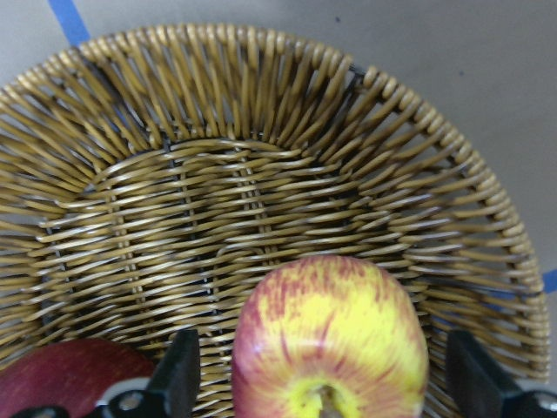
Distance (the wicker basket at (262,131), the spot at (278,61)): 3.2 centimetres
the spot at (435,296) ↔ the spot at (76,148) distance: 16.4 centimetres
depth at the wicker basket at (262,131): 17.1 centimetres
